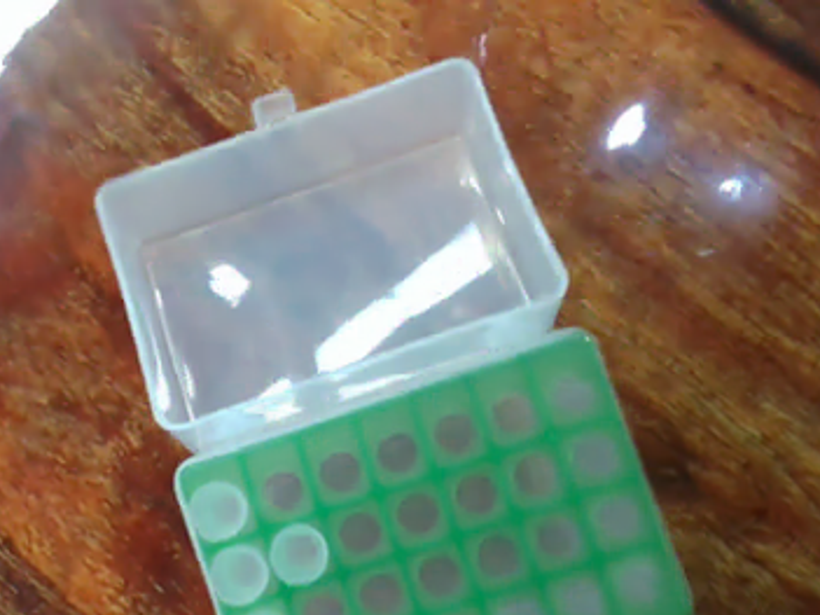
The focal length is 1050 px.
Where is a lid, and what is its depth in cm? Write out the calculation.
Pixel: (335, 258)
Edge pixels: (130, 315), (516, 180)
Size in the image = √((516 − 130)² + (315 − 180)²) = 409 px
Real size ≈ 15.9 cm
Depth = focal length × real size ÷ size in the image = 1050 × 15.9 ÷ 409 = 40.8 cm
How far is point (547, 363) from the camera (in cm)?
29.5
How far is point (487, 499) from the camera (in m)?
0.293
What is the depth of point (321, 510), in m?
0.294
